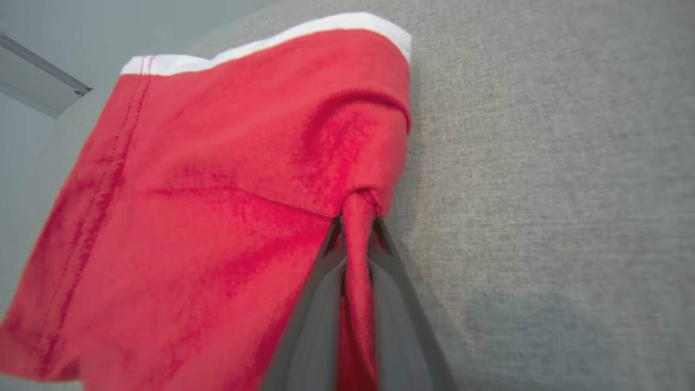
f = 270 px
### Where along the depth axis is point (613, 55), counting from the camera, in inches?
About 3.9in

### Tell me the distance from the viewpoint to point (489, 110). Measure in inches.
About 4.3in

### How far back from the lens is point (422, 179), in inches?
About 4.3in

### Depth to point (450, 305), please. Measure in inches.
About 3.6in

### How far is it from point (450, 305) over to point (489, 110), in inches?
About 3.1in

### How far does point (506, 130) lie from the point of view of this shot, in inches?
About 4.1in

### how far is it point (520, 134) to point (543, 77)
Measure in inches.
About 1.1in

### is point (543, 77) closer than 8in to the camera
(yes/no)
Yes

